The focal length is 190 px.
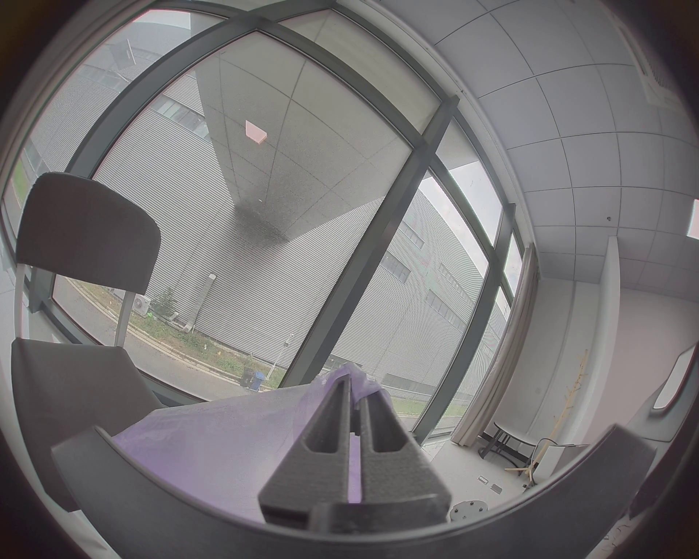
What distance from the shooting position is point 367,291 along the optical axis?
3.428ft

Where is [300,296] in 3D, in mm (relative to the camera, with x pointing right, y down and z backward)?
(-242, 78, -901)

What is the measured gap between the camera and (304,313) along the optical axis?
919 millimetres

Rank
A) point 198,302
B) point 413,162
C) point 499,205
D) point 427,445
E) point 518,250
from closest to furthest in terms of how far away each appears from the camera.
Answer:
point 198,302 → point 413,162 → point 427,445 → point 499,205 → point 518,250

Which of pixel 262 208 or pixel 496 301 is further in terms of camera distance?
pixel 496 301

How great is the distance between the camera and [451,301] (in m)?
1.418

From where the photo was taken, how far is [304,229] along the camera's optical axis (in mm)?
865

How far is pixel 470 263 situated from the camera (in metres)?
1.502

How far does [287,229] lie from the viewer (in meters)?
0.830

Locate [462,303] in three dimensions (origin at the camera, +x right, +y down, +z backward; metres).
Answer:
(0.984, 0.201, -1.499)

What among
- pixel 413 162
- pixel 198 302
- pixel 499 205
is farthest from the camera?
pixel 499 205

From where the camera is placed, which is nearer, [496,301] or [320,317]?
[320,317]

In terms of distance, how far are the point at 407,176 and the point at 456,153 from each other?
2.759 feet

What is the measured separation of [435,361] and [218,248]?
1684 mm

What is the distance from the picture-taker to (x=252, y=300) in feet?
2.613

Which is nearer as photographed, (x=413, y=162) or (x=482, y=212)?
(x=413, y=162)

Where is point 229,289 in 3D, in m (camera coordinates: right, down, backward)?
(-0.531, 0.038, -0.745)

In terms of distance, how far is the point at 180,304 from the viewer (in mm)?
641

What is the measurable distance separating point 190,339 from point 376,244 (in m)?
0.984

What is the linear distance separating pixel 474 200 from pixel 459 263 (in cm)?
65.3

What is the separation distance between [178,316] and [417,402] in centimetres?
177.1

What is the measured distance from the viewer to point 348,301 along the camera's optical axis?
847 mm

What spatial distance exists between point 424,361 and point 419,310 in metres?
0.456
